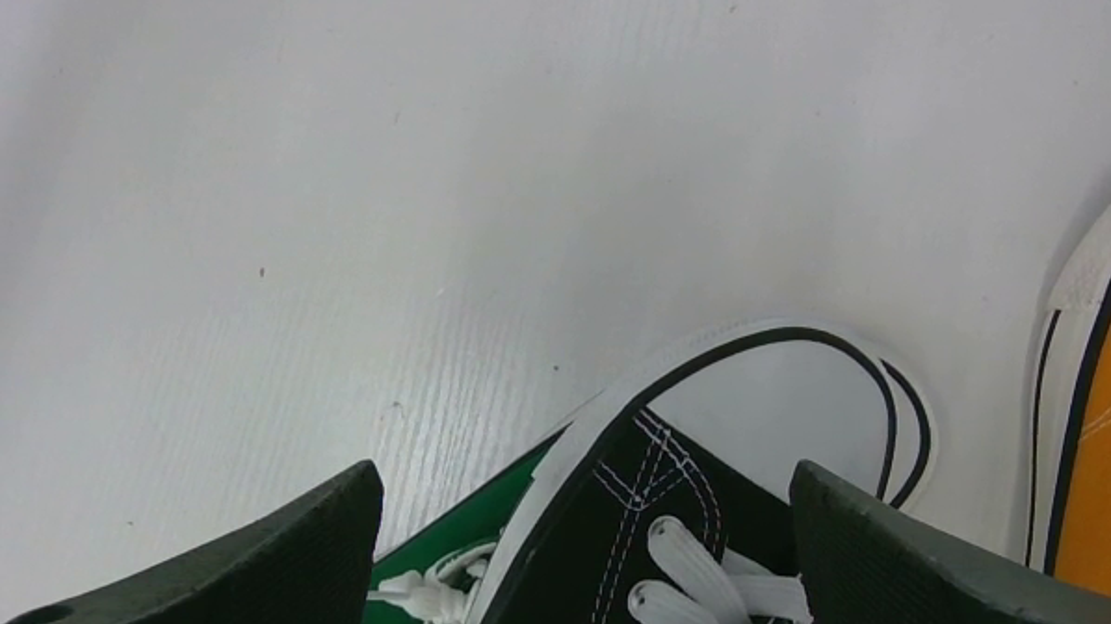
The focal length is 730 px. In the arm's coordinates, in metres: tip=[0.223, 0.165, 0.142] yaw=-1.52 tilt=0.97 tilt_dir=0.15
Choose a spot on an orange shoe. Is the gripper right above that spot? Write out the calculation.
Orange shoe: pixel (1108, 522)
Going straight down, the gripper lands at: (609, 471)
Error right in the image ≈ 0.149 m
Error up in the image ≈ -0.019 m
Image right, in the arm's axes = (cos(yaw), sin(yaw)) = (cos(-1.52), sin(-1.52)) = (0.051, -0.999)
Image up, in the arm's axes = (-sin(yaw), cos(yaw)) = (0.999, 0.051)
Move = error right · image right + error up · image up = 0.149 · (0.051, -0.999) + (-0.019) · (0.999, 0.051) = (-0.011, -0.150) m
Goal = tip + move = (0.223, 0.165) + (-0.011, -0.150) = (0.212, 0.015) m
Distance to move = √((-0.011)² + (-0.150)²) = 0.150 m
Lined up (within 0.02 m)? 0.150 ≥ 0.02, so no
